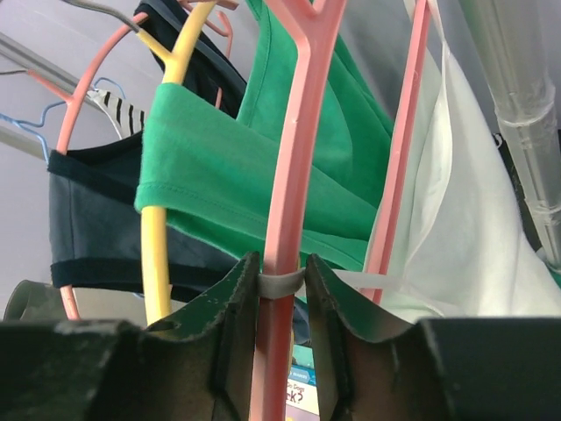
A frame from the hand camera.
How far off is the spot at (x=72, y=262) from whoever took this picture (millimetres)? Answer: 233 millimetres.
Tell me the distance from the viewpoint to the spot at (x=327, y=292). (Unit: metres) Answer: 0.096 metres.
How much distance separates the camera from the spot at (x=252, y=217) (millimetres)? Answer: 170 millimetres.
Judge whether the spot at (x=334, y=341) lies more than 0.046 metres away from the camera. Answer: Yes.
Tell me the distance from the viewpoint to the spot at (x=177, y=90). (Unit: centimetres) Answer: 15.4 centimetres.
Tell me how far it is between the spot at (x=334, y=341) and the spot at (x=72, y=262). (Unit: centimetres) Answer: 22.9 centimetres.
